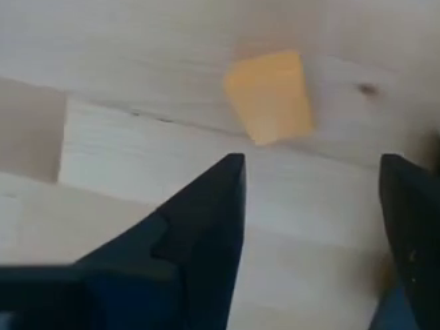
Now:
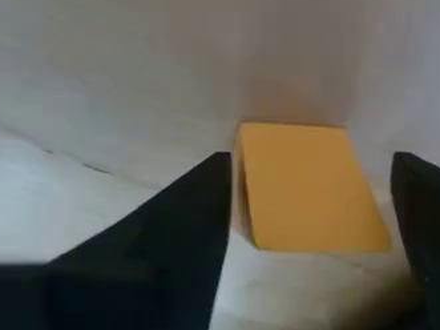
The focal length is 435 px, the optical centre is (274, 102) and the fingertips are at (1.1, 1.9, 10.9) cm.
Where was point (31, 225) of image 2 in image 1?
[141, 173]
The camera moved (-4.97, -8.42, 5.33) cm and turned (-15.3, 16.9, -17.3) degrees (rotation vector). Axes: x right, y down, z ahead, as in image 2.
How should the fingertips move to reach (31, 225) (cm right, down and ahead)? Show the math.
In image 1: (141, 173)
Lens distortion: small
Without the rotation = (141, 173) rotated by (15.3, -16.9, 17.3) degrees = (-18, -13)
Disparity in y = -13 − 225 = -238 px
Pixels from centre = -13 − 102 = -115 px
Depth = (focal length × move down − pixels from centre × move ahead) ÷ disparity = (435 × (-8.42) − (-115) × 5.33) ÷ (-238) = (-3662.7 − (-612.95)) ÷ (-238) = -3049.75 ÷ (-238) = 12.8 cm
Right of the camera ≈ -7.3 cm
Down from the camera ≈ 3.7 cm
From the fingertips = (right, down, depth) − fingertips = (-7.3, 3.7, 12.8) − (1.1, 1.9, 10.9) = (-8.4, 1.8, 1.9) cm
Between the fingers? no
